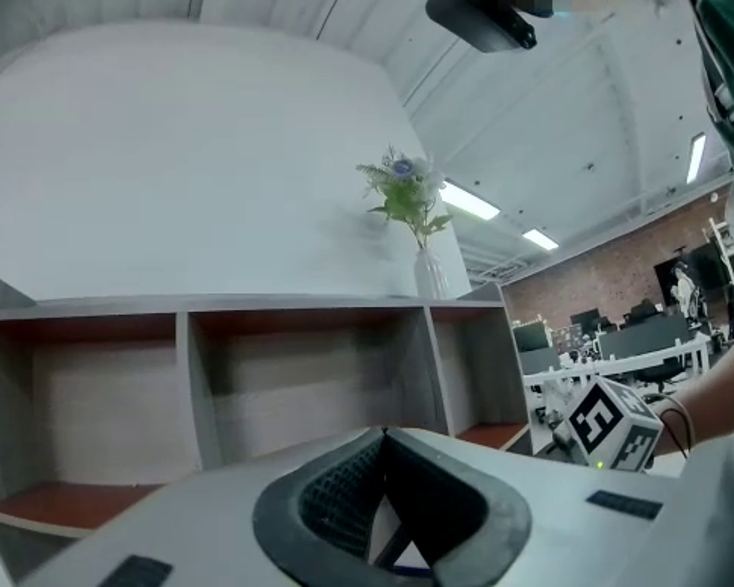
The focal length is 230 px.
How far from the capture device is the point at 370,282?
504 mm

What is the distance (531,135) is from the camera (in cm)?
192.0

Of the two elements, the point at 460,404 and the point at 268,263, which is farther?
the point at 460,404

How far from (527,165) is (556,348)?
227.0cm

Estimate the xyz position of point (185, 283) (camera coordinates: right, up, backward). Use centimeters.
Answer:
(-30.1, 2.2, -33.0)

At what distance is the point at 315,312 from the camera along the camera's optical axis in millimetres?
315

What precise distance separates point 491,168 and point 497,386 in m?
2.874

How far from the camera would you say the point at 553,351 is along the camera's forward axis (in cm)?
204.0

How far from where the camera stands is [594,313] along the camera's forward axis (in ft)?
11.036

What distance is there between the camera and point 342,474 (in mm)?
70

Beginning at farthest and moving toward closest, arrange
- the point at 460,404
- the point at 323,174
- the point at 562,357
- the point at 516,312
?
the point at 516,312, the point at 562,357, the point at 323,174, the point at 460,404

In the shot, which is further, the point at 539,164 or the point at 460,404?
the point at 539,164

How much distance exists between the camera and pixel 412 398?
38.2 centimetres

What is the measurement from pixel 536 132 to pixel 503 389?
2.866m

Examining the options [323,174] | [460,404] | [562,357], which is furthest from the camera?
[562,357]

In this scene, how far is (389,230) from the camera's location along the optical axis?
59.4cm

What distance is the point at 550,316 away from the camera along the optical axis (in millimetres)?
4328

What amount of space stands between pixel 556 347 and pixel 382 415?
277.3cm

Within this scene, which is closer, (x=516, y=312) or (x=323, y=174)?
(x=323, y=174)

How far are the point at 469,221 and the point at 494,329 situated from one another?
3.376m

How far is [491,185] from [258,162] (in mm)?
3132

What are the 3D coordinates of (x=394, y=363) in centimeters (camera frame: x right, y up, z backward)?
(5.3, -13.8, -43.1)

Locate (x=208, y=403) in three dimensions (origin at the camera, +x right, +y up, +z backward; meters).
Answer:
(-0.202, -0.132, -0.237)
